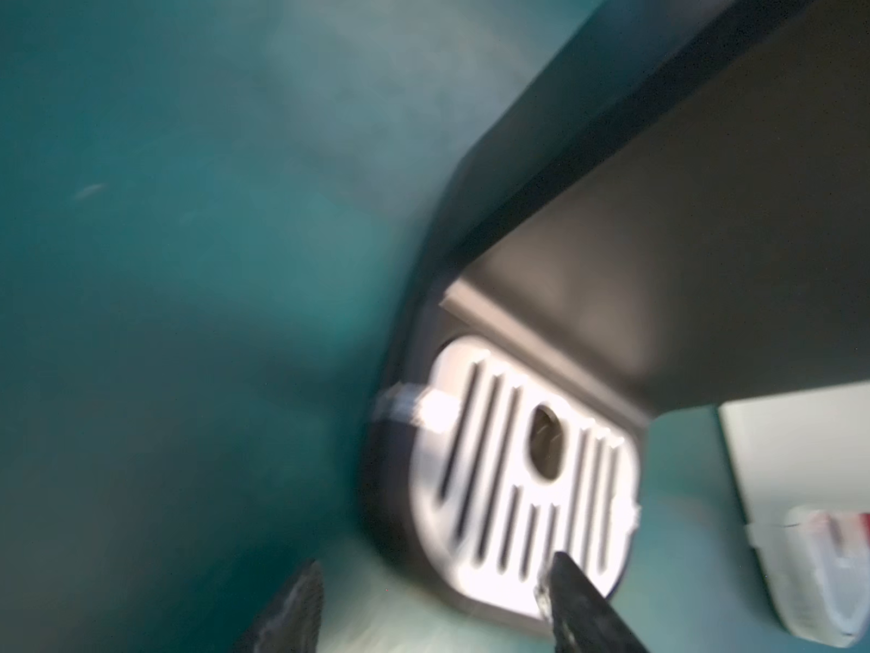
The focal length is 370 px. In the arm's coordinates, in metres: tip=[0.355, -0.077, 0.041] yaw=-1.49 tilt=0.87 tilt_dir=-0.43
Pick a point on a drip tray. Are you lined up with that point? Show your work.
Drip tray: pixel (522, 468)
Going straight down, the gripper lands at: (410, 529)
Error right in the picture: about 0.044 m
Error up in the picture: about 0.013 m
Picture right, in the arm's axes = (cos(yaw), sin(yaw)) = (cos(-1.49), sin(-1.49)) = (0.081, -0.997)
Picture up, in the arm's axes = (-sin(yaw), cos(yaw)) = (0.997, 0.081)
Move = error right * picture right + error up * picture up = 0.044 * (0.081, -0.997) + 0.013 * (0.997, 0.081) = (0.017, -0.043) m
Goal = tip + move = (0.355, -0.077) + (0.017, -0.043) = (0.372, -0.120) m
Distance to move = sqrt(0.017^2 + (-0.043)^2) = 0.046 m
Lined up (within 0.02 m)? 0.046 >= 0.02, so no
